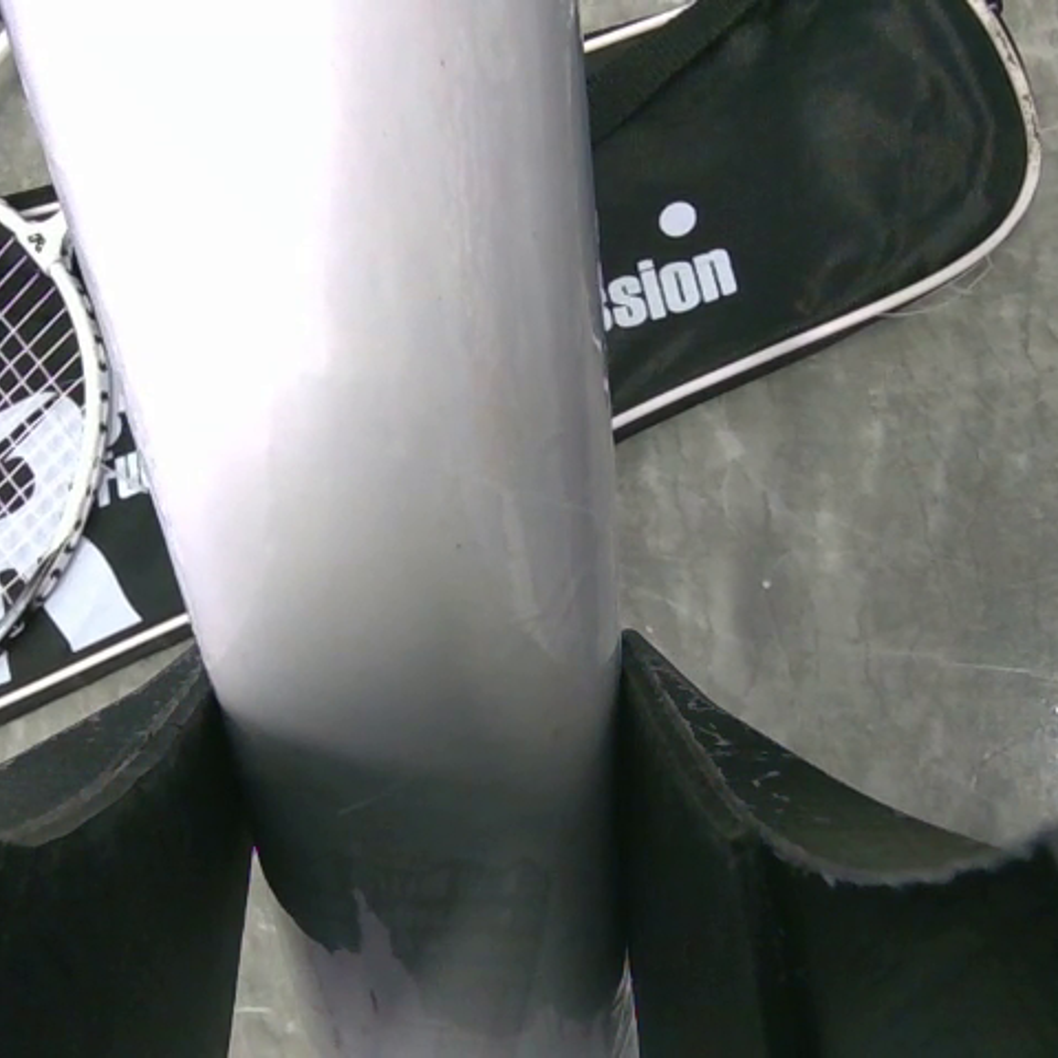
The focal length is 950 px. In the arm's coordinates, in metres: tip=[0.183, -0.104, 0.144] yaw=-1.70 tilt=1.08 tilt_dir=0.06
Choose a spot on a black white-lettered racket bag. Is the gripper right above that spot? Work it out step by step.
Black white-lettered racket bag: pixel (816, 159)
Where the gripper would land: (447, 646)
Gap right in the picture ≈ 0.059 m
Gap up in the picture ≈ 0.140 m
Picture right, in the arm's axes = (cos(yaw), sin(yaw)) = (cos(-1.70), sin(-1.70)) = (-0.129, -0.992)
Picture up, in the arm's axes = (-sin(yaw), cos(yaw)) = (0.992, -0.129)
Move = gap right × picture right + gap up × picture up = 0.059 × (-0.129, -0.992) + 0.140 × (0.992, -0.129) = (0.131, -0.077) m
Target = tip + move = (0.183, -0.104) + (0.131, -0.077) = (0.314, -0.181) m
Distance to move = √(0.131² + (-0.077)²) = 0.152 m
Lined up (within 0.02 m)? 0.152 ≥ 0.02, so no
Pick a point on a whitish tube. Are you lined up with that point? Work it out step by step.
Whitish tube: pixel (322, 166)
Where the gripper would land: (447, 646)
Gap right in the picture ≈ 0.017 m (measured parallel to the ground, though from here the point appears left of the landing spot)
Gap up in the picture ≈ 0.037 m
Picture right, in the arm's axes = (cos(yaw), sin(yaw)) = (cos(-1.70), sin(-1.70)) = (-0.129, -0.992)
Picture up, in the arm's axes = (-sin(yaw), cos(yaw)) = (0.992, -0.129)
Move = gap right × picture right + gap up × picture up = 0.017 × (-0.129, -0.992) + 0.037 × (0.992, -0.129) = (0.035, -0.022) m
Target = tip + move = (0.183, -0.104) + (0.035, -0.022) = (0.218, -0.126) m
Distance to move = √(0.035² + (-0.022)²) = 0.041 m
Lined up (within 0.02 m)? 0.041 ≥ 0.02, so no
